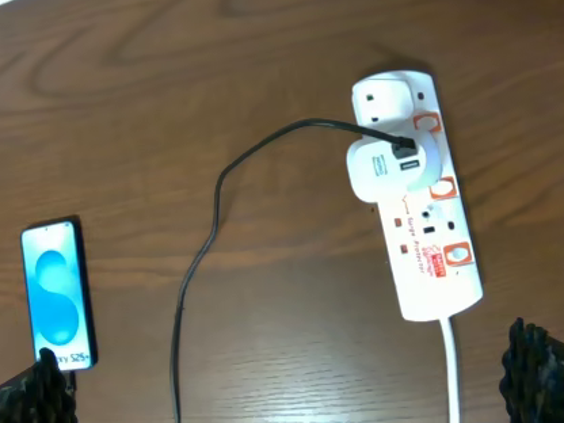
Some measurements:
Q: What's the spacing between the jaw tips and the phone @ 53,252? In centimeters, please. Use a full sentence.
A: The separation between the fingertips and the phone @ 53,252 measures 44.5 centimeters.
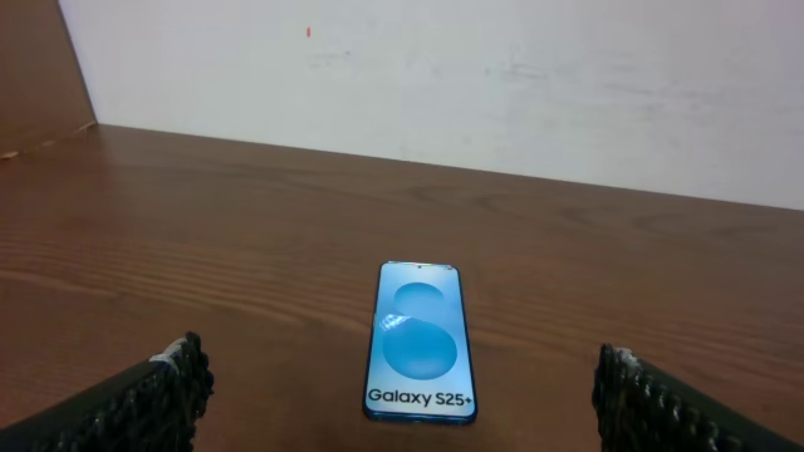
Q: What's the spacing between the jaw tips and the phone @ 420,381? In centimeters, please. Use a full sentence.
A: The separation between the fingertips and the phone @ 420,381 measures 19.9 centimeters.
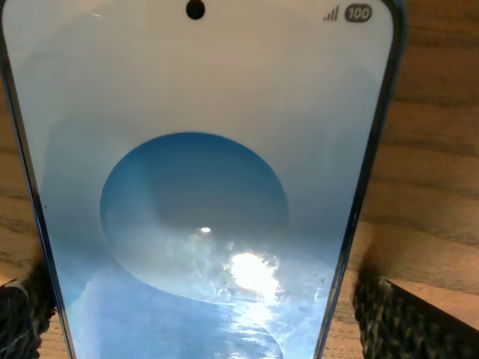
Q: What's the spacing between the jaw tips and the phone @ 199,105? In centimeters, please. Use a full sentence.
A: The separation between the fingertips and the phone @ 199,105 measures 5.8 centimeters.
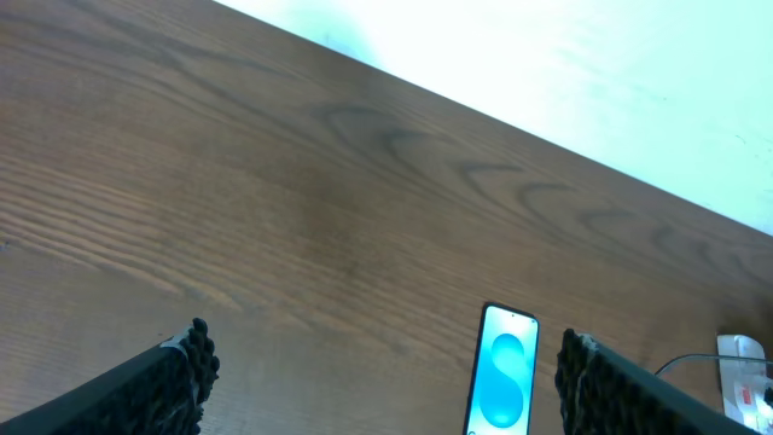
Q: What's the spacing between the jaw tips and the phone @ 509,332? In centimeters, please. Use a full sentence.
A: The separation between the fingertips and the phone @ 509,332 measures 41.4 centimeters.
